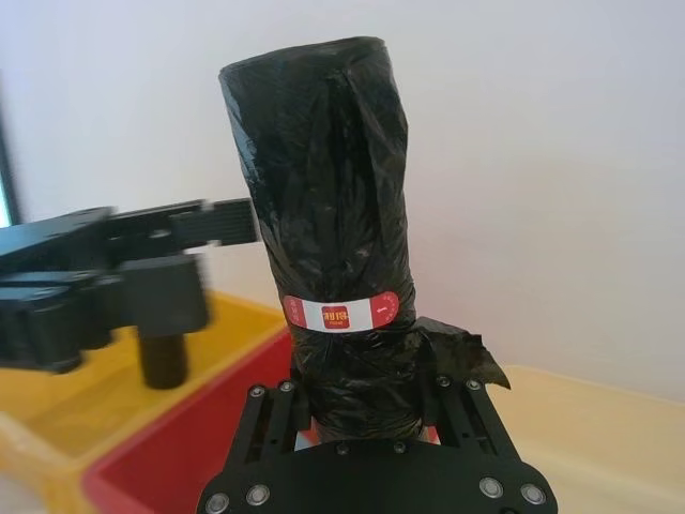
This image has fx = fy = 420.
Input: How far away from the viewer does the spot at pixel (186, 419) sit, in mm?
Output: 306 mm
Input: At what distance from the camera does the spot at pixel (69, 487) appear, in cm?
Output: 26.2 cm
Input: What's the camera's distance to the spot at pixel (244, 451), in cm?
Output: 12.2 cm
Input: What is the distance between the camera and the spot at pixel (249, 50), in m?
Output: 0.464 m
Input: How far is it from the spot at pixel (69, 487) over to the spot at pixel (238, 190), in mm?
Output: 351 mm
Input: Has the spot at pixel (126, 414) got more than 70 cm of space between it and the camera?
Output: No
